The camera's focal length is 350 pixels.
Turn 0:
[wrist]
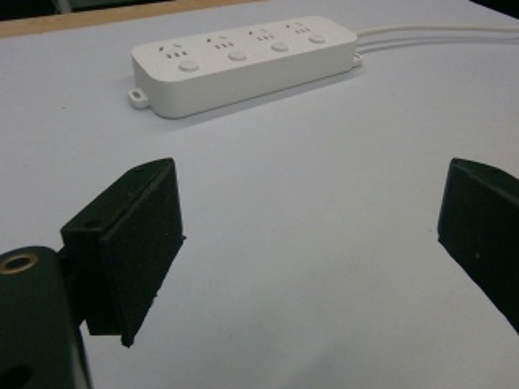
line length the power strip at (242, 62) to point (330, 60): 0.091 metres
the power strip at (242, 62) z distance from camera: 0.280 metres
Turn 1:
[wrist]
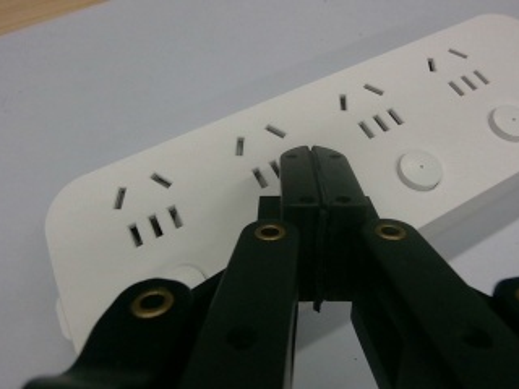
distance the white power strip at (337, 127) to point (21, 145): 0.141 metres
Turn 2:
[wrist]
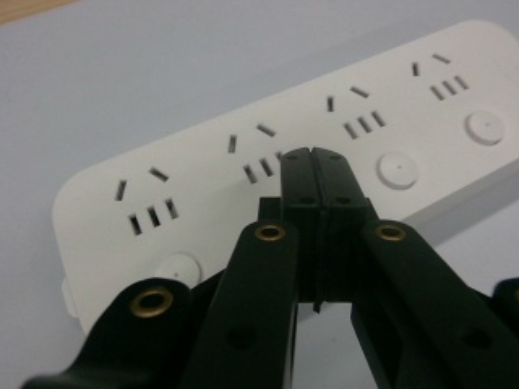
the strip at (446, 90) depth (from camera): 0.138 metres
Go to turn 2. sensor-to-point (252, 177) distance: 0.125 metres
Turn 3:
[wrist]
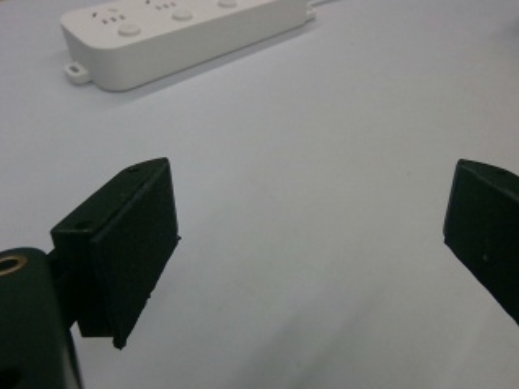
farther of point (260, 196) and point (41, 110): Point (41, 110)
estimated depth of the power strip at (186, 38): 0.257 metres
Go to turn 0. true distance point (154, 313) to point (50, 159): 0.137 metres
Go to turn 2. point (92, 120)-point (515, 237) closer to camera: Point (515, 237)
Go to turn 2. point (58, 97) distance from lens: 0.182 metres
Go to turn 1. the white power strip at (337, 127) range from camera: 0.123 metres
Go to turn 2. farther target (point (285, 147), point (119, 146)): Point (119, 146)
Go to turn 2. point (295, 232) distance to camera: 0.077 metres
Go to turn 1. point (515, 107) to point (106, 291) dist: 0.149 metres
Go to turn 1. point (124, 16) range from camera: 0.203 metres
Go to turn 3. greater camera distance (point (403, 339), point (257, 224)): Point (257, 224)
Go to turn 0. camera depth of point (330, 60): 0.322 metres
